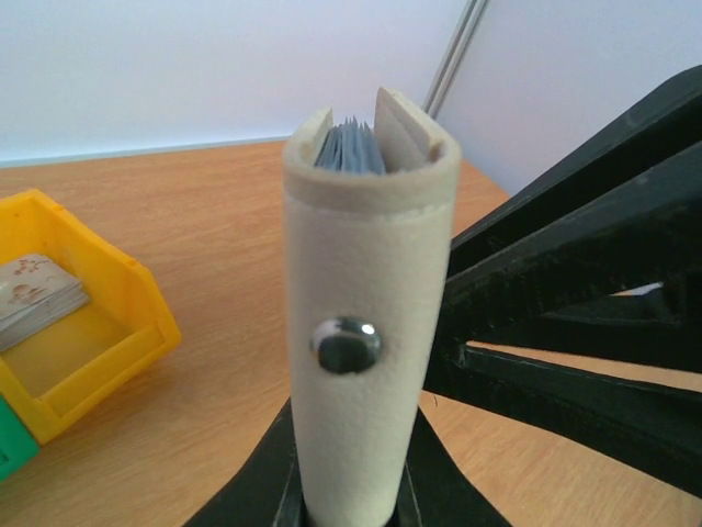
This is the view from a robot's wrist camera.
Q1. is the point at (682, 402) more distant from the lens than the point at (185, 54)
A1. no

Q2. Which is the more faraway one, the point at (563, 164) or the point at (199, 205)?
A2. the point at (199, 205)

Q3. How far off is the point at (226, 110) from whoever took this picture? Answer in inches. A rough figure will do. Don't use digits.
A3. twenty-five inches

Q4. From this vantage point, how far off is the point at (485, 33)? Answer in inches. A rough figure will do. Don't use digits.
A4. thirty-one inches

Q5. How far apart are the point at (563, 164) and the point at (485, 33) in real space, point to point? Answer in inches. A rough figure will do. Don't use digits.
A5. thirty-three inches

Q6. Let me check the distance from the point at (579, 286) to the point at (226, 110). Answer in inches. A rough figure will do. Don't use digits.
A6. twenty-six inches

